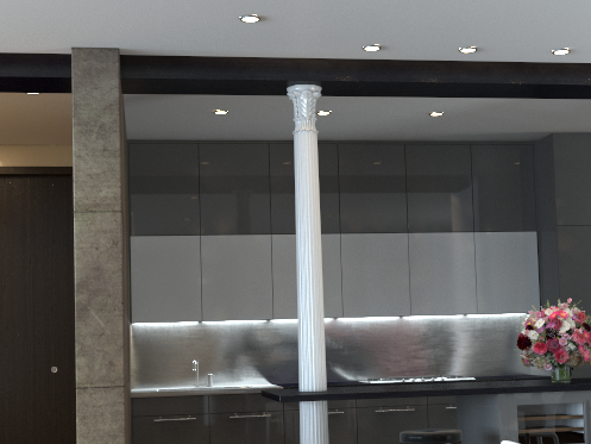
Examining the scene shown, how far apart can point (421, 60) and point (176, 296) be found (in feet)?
10.3

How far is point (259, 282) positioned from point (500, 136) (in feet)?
8.02

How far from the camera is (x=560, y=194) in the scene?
8.96m

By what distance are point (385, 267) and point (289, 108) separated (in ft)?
6.18

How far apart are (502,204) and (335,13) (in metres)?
4.05

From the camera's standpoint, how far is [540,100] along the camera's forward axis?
25.8 feet

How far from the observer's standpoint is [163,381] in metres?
9.08

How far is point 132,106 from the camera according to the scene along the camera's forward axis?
7.75 meters

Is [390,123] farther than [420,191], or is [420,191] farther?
[420,191]

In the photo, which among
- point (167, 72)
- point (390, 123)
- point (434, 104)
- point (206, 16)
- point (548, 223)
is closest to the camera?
point (206, 16)

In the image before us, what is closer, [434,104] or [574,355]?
[574,355]

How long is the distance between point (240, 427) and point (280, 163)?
2278 mm

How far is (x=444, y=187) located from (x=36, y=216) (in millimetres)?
3525

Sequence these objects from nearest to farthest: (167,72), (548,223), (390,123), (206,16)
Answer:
(206,16), (167,72), (390,123), (548,223)

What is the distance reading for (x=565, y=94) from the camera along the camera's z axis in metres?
7.25

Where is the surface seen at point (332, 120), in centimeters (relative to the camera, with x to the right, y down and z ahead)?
(29, -80, 839)

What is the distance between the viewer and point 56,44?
619 centimetres

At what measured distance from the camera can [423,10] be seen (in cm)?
570

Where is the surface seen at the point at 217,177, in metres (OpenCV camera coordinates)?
(-0.66, -0.37, 8.98)

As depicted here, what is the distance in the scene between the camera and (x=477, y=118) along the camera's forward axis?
843cm

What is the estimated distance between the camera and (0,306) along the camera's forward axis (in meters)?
8.92

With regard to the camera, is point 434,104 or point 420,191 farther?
point 420,191

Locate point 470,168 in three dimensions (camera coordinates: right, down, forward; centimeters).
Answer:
(155, -47, 931)
